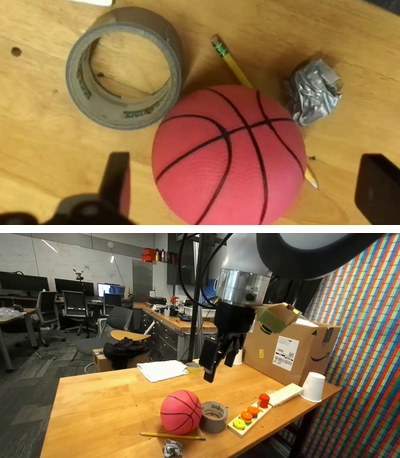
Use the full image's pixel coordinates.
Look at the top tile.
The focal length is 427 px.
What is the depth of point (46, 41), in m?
0.37
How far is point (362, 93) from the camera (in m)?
0.37
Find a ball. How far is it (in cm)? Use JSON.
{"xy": [230, 164], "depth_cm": 28.1}
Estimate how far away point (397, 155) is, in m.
0.39
